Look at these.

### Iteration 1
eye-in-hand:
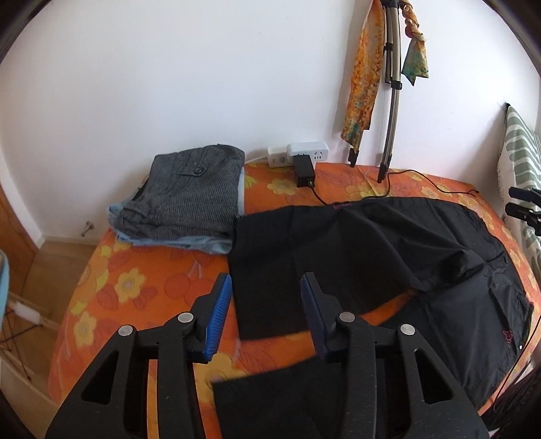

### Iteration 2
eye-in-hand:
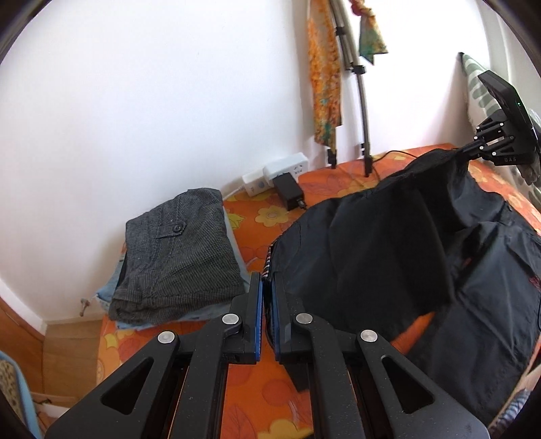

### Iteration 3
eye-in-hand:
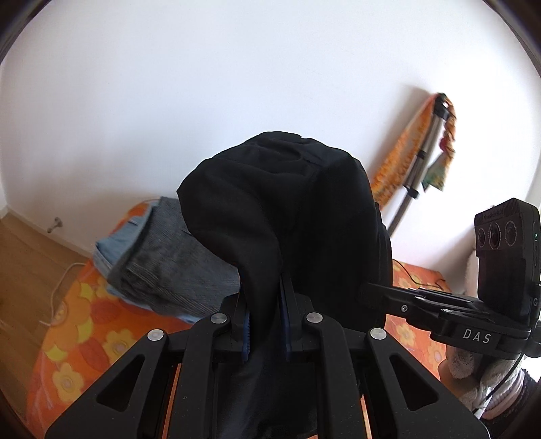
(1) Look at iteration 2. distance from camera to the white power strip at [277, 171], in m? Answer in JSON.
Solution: {"value_m": 0.394}
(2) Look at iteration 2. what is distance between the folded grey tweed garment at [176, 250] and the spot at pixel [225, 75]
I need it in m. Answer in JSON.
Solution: {"value_m": 0.324}
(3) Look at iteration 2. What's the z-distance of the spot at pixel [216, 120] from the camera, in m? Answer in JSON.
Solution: {"value_m": 0.365}
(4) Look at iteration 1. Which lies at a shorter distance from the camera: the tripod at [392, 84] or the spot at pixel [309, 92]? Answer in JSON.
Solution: {"value": "tripod at [392, 84]"}
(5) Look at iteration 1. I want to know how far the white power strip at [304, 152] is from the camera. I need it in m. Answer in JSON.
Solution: {"value_m": 0.425}
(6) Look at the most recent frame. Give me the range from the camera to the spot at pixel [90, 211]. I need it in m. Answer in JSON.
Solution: {"value_m": 0.492}
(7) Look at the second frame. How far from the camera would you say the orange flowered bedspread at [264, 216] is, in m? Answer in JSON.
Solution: {"value_m": 0.396}
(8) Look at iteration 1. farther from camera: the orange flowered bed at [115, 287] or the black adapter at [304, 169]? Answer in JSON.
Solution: {"value": "black adapter"}
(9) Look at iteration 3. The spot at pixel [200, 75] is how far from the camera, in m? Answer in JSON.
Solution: {"value_m": 0.322}
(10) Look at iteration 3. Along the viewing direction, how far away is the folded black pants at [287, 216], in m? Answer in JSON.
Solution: {"value_m": 0.136}
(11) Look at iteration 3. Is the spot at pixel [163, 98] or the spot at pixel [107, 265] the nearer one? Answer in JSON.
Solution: {"value": "spot at pixel [107, 265]"}
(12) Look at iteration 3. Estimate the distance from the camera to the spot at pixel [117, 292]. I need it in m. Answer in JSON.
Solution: {"value_m": 0.225}
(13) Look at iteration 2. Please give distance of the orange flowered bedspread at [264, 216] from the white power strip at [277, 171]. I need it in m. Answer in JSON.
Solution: {"value_m": 0.092}
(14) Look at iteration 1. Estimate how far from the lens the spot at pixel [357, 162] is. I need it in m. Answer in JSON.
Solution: {"value_m": 0.509}
